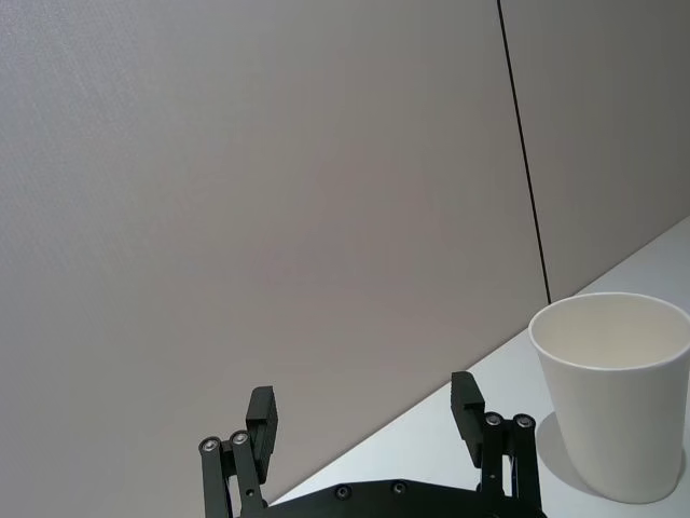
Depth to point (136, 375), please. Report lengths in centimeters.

Roughly 30.4cm.

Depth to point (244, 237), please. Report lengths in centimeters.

Roughly 32.9cm.

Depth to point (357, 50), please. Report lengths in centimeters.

Roughly 35.5cm.

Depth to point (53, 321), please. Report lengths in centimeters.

Roughly 27.6cm.

